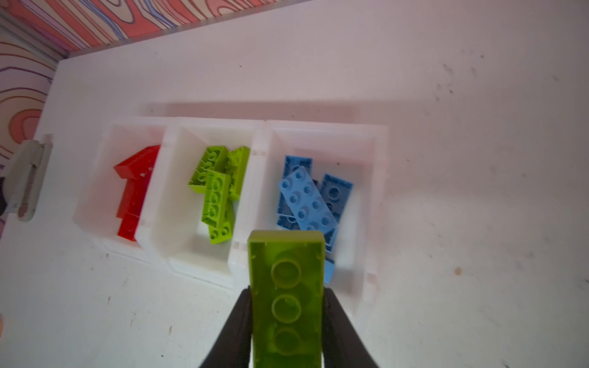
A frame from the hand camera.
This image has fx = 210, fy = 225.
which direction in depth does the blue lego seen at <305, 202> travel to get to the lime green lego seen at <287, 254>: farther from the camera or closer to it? closer
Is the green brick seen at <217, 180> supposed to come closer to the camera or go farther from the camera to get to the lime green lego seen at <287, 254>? closer
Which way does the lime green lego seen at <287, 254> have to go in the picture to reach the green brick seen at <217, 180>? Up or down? up
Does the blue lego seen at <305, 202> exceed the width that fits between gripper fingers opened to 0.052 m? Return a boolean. false
